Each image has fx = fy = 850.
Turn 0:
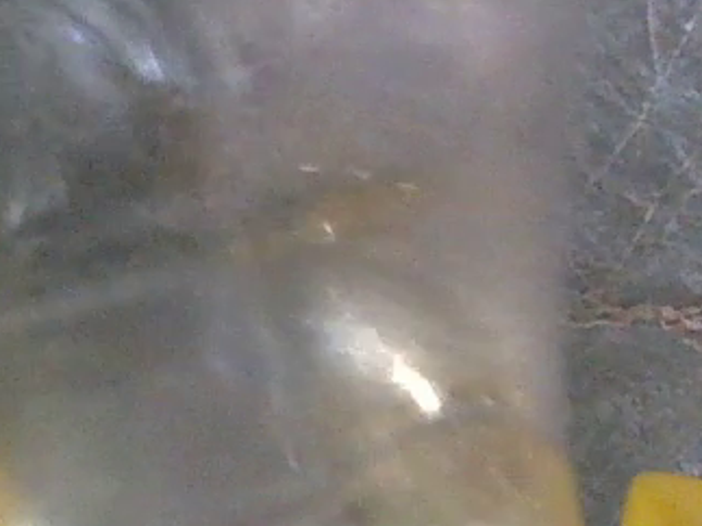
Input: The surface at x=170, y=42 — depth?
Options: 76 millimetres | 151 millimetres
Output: 76 millimetres
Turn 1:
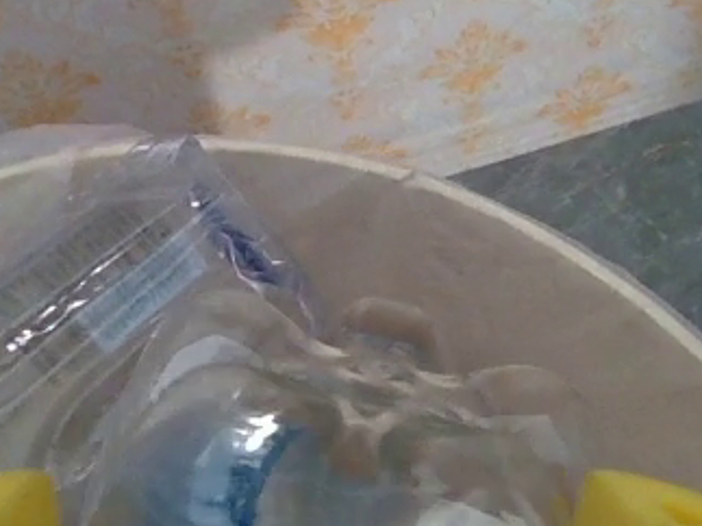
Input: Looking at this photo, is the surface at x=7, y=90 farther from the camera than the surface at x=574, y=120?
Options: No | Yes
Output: No
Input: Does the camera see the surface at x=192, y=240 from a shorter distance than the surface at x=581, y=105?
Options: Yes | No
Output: Yes
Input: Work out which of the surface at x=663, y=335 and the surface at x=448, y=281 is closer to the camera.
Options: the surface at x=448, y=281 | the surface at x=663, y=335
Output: the surface at x=663, y=335
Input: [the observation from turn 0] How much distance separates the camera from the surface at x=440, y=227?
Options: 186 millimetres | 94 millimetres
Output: 94 millimetres
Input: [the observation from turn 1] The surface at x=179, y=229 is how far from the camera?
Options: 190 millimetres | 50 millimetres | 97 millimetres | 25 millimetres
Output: 190 millimetres
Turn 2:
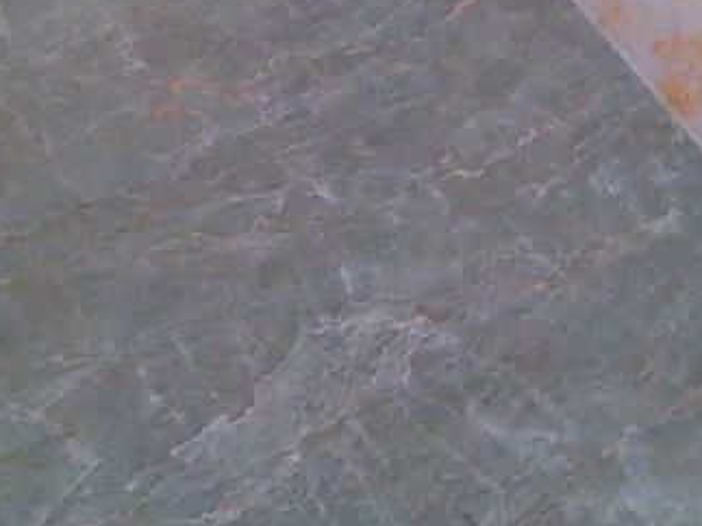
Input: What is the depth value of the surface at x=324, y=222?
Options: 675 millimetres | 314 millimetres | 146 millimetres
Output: 314 millimetres
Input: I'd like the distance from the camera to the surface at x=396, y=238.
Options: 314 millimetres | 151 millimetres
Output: 314 millimetres
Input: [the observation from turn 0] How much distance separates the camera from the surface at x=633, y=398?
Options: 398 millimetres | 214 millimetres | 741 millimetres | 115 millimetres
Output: 115 millimetres
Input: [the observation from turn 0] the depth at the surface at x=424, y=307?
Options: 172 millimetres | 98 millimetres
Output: 98 millimetres
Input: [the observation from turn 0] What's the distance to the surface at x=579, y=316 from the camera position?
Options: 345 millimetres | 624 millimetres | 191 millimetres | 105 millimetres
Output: 105 millimetres
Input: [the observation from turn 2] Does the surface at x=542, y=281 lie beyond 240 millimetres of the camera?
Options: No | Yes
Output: Yes
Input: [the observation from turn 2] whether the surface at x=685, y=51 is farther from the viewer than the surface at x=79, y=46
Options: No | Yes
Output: Yes
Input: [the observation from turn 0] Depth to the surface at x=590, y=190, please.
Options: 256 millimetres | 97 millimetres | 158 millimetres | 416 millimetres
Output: 97 millimetres
